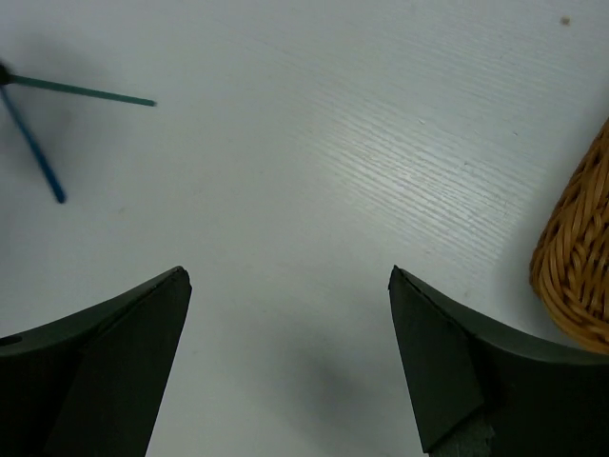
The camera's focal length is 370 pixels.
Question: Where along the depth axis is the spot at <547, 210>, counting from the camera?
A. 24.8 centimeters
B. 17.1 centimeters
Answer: A

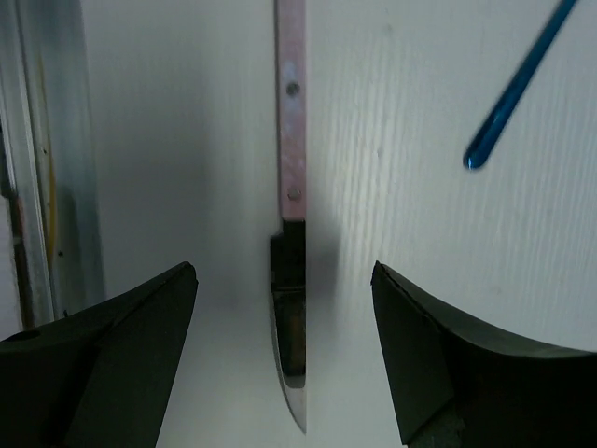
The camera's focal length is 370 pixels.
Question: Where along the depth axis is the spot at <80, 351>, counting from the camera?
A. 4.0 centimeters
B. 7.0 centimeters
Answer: B

